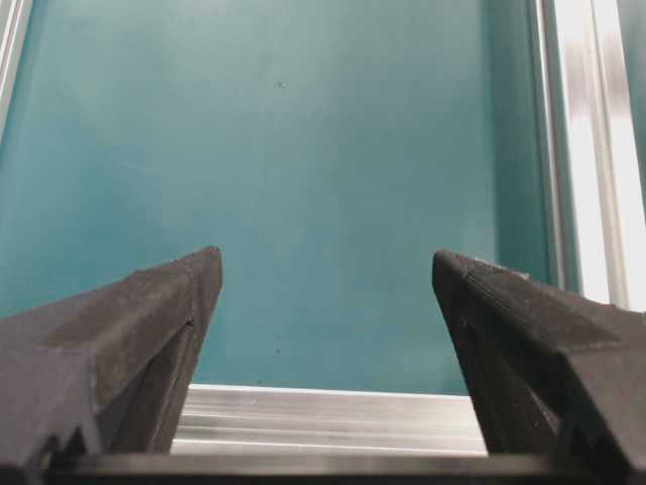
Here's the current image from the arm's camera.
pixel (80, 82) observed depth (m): 0.286
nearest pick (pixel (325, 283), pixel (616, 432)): pixel (616, 432)
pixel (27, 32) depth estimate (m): 0.289
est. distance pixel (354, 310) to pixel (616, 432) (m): 0.183
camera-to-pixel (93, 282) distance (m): 0.258
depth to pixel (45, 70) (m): 0.286
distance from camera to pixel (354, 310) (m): 0.261
